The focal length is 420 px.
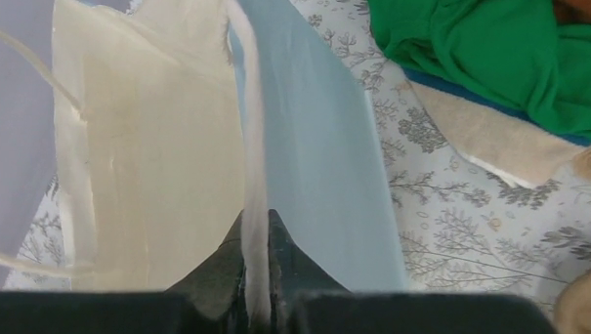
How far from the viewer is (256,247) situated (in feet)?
0.351

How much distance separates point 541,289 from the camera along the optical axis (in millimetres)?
383

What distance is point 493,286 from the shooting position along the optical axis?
0.393m

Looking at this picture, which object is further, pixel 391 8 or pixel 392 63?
pixel 392 63

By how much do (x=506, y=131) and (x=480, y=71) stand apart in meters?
0.062

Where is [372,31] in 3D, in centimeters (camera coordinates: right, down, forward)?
(8.6, -15.3, 48.4)

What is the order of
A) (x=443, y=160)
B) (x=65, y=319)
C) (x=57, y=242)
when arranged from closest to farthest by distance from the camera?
1. (x=65, y=319)
2. (x=443, y=160)
3. (x=57, y=242)

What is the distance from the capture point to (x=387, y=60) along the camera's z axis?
47.3 centimetres

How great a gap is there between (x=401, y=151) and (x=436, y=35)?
0.402 ft

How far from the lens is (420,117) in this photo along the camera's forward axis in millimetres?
447

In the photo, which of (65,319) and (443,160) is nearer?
(65,319)

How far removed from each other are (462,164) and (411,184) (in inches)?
2.02

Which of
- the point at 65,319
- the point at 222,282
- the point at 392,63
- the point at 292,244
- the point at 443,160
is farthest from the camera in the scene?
the point at 392,63

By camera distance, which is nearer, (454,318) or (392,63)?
(454,318)

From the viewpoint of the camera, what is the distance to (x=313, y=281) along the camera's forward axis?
0.085 metres

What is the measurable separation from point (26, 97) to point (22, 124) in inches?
1.49

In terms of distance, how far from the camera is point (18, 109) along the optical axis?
535 millimetres

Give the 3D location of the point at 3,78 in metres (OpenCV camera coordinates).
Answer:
(-0.371, -0.113, 0.506)

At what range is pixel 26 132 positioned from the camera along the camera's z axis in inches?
21.85

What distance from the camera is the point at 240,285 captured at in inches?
3.27

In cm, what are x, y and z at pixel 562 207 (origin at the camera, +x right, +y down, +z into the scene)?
(23.7, 3.6, 39.3)

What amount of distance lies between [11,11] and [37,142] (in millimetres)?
178
